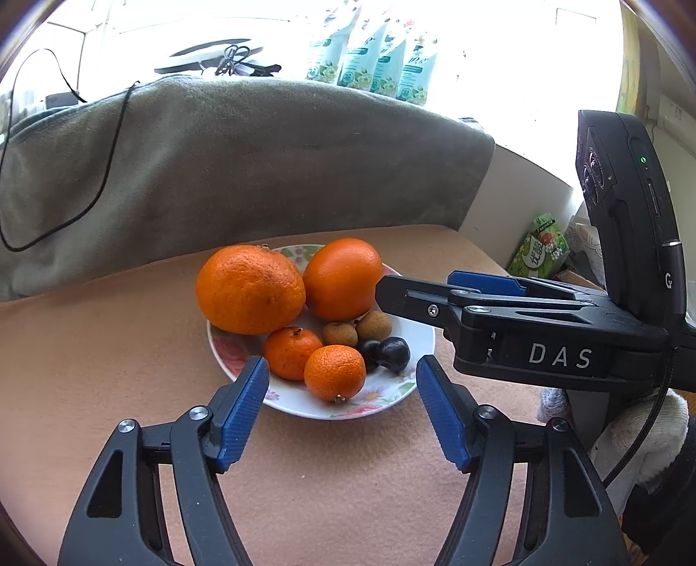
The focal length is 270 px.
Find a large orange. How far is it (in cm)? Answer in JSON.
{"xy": [250, 289], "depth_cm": 14.6}
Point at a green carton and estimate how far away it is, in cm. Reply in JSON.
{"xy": [542, 252], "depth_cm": 57.2}
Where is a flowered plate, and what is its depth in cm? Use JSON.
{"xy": [383, 390], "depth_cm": 16.7}
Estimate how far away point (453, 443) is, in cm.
6.8
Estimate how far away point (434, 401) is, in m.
0.09
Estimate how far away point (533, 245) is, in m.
0.59
